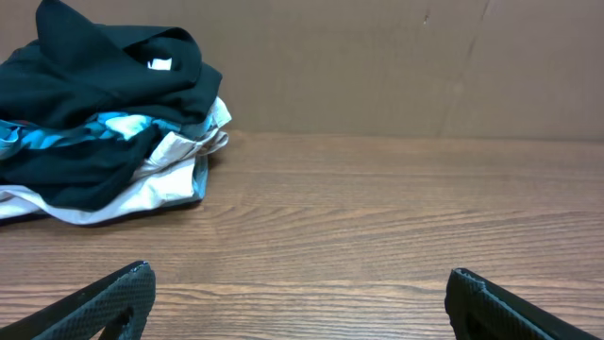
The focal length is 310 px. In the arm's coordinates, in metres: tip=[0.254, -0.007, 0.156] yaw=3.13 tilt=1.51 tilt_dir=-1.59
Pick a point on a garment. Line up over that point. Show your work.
Garment: pixel (78, 75)
Where the gripper would land: below the picture
Error right in the picture ≈ -0.232 m
Error up in the picture ≈ 0.254 m
Picture right, in the arm's axes = (cos(yaw), sin(yaw)) = (cos(3.13), sin(3.13)) = (-1.000, 0.012)
Picture up, in the arm's axes = (-sin(yaw), cos(yaw)) = (-0.012, -1.000)
Move = error right × picture right + error up × picture up = -0.232 × (-1.000, 0.012) + 0.254 × (-0.012, -1.000) = (0.229, -0.257) m
Goal = tip + move = (0.254, -0.007) + (0.229, -0.257) = (0.483, -0.264) m
Distance to move = √(0.229² + (-0.257)²) = 0.344 m
Lined up already (within 0.02 m)? 0.344 ≥ 0.02, so no
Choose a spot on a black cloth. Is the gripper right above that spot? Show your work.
Black cloth: pixel (78, 174)
Where the gripper would land: below the picture
Error right in the picture ≈ -0.218 m
Error up in the picture ≈ 0.197 m
Picture right, in the arm's axes = (cos(yaw), sin(yaw)) = (cos(3.13), sin(3.13)) = (-1.000, 0.012)
Picture up, in the arm's axes = (-sin(yaw), cos(yaw)) = (-0.012, -1.000)
Move = error right × picture right + error up × picture up = -0.218 × (-1.000, 0.012) + 0.197 × (-0.012, -1.000) = (0.216, -0.200) m
Goal = tip + move = (0.254, -0.007) + (0.216, -0.200) = (0.470, -0.207) m
Distance to move = √(0.216² + (-0.200)²) = 0.294 m
Lined up (within 0.02 m)? 0.294 ≥ 0.02, so no
